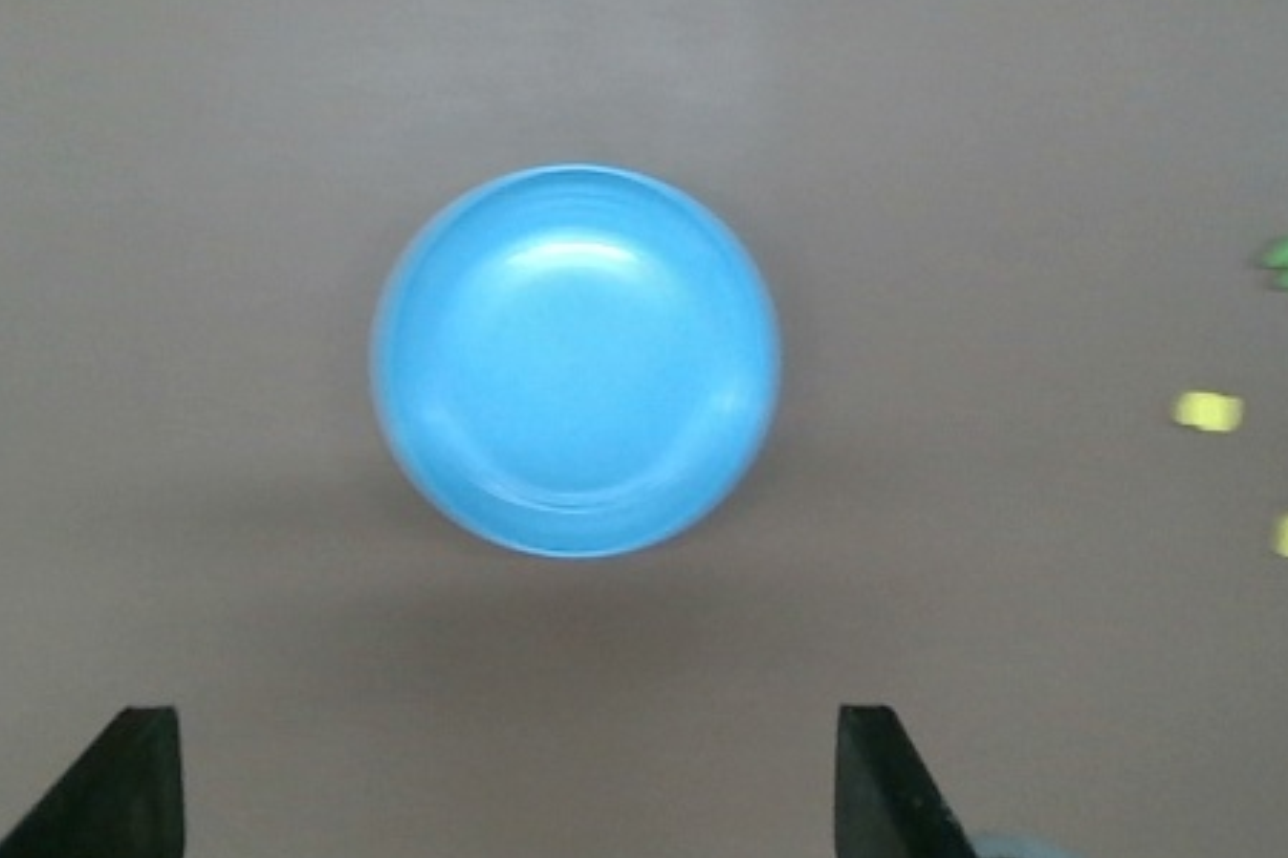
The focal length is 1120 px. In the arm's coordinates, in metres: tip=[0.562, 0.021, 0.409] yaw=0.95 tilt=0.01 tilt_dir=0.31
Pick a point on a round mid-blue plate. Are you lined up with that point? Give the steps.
Round mid-blue plate: pixel (578, 328)
Where the gripper would land: (555, 356)
Error right in the picture ≈ 0.012 m
Error up in the picture ≈ 0.013 m
Picture right, in the arm's axes = (cos(yaw), sin(yaw)) = (cos(0.95), sin(0.95)) = (0.582, 0.813)
Picture up, in the arm's axes = (-sin(yaw), cos(yaw)) = (-0.813, 0.582)
Move = error right × picture right + error up × picture up = 0.012 × (0.582, 0.813) + 0.013 × (-0.813, 0.582) = (-0.004, 0.017) m
Goal = tip + move = (0.562, 0.021) + (-0.004, 0.017) = (0.558, 0.038) m
Length of the move = √((-0.004)² + 0.017²) = 0.017 m
Lined up (within 0.02 m)? 0.017 < 0.02, so yes
